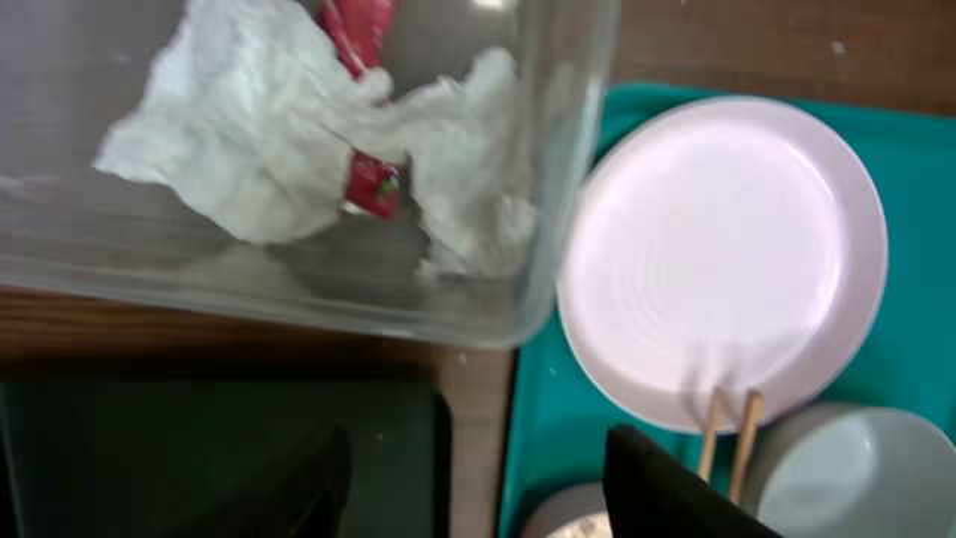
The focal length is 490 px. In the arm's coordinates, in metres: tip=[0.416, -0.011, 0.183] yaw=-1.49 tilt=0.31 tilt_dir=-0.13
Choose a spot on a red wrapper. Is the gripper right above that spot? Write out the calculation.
Red wrapper: at (374, 178)
Where the gripper would land: (461, 324)
Offset right in the picture ≈ -0.041 m
Offset up in the picture ≈ 0.055 m
Picture right, in the arm's axes = (cos(yaw), sin(yaw)) = (cos(-1.49), sin(-1.49)) = (0.081, -0.997)
Picture up, in the arm's axes = (-sin(yaw), cos(yaw)) = (0.997, 0.081)
Move = offset right × picture right + offset up × picture up = -0.041 × (0.081, -0.997) + 0.055 × (0.997, 0.081) = (0.052, 0.045) m
Target = tip + move = (0.416, -0.011) + (0.052, 0.045) = (0.468, 0.034) m
Length of the move = √(0.052² + 0.045²) = 0.069 m
Lined up (within 0.02 m)? 0.069 ≥ 0.02, so no
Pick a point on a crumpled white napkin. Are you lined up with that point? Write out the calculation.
Crumpled white napkin: at (245, 127)
Where the gripper would land: (461, 324)
Offset right in the picture ≈ -0.095 m
Offset up in the picture ≈ 0.077 m
Picture right, in the arm's axes = (cos(yaw), sin(yaw)) = (cos(-1.49), sin(-1.49)) = (0.081, -0.997)
Picture up, in the arm's axes = (-sin(yaw), cos(yaw)) = (0.997, 0.081)
Move = offset right × picture right + offset up × picture up = -0.095 × (0.081, -0.997) + 0.077 × (0.997, 0.081) = (0.069, 0.101) m
Target = tip + move = (0.416, -0.011) + (0.069, 0.101) = (0.485, 0.090) m
Length of the move = √(0.069² + 0.101²) = 0.122 m
Lined up (within 0.02 m)? 0.122 ≥ 0.02, so no
